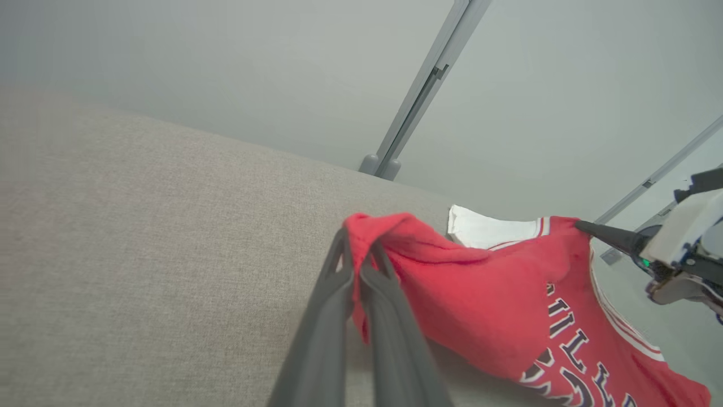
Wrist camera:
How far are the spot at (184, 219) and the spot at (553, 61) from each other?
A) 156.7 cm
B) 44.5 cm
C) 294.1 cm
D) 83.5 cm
D
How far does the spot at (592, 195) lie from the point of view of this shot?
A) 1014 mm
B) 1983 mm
A
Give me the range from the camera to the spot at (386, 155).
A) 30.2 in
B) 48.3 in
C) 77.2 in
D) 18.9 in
A
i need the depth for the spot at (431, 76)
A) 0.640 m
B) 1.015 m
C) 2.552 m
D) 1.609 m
A
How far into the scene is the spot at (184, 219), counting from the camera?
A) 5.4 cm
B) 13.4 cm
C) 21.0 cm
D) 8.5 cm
C
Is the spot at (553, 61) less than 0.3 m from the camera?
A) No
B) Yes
A
